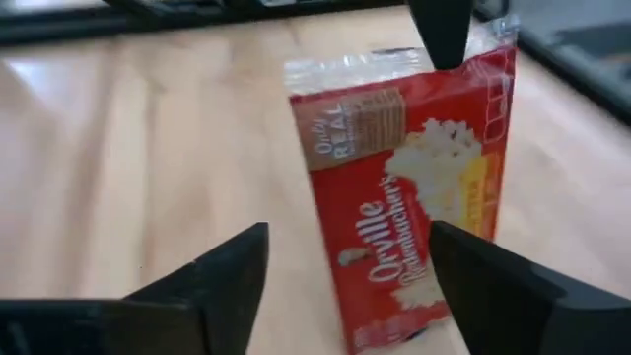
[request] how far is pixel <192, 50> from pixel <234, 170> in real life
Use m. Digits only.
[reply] 0.234
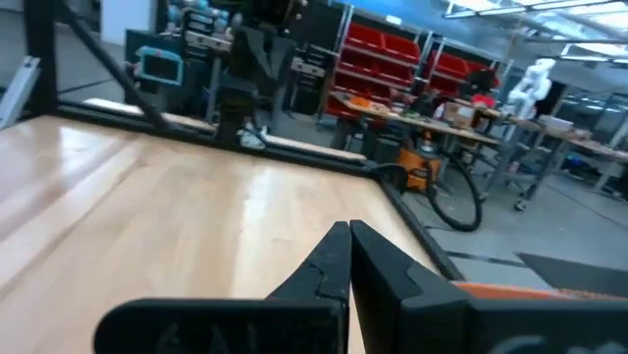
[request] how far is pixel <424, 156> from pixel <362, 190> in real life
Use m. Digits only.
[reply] 2.648
